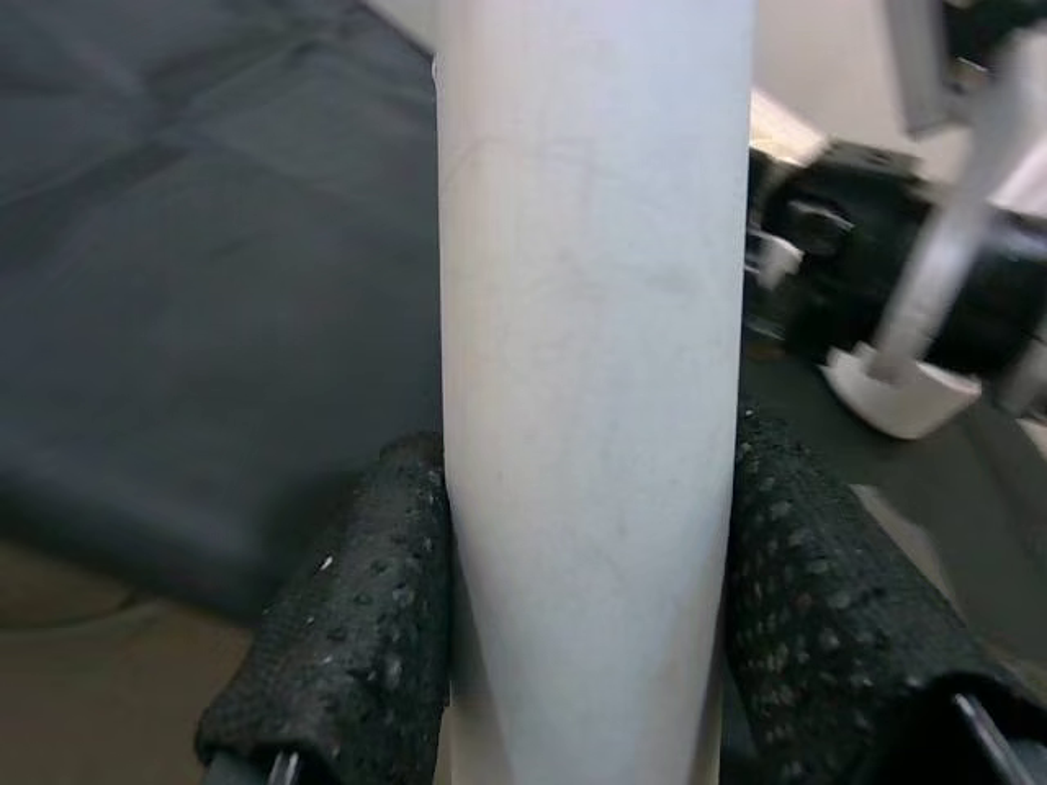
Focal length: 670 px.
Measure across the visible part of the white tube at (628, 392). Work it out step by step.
Real size: about 3.2 cm
Edge pixels: (444, 392), (736, 392)
Size in the image = 736 - 444 = 292 px
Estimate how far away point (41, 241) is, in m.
0.193
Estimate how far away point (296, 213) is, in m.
0.259
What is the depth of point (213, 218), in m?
0.235
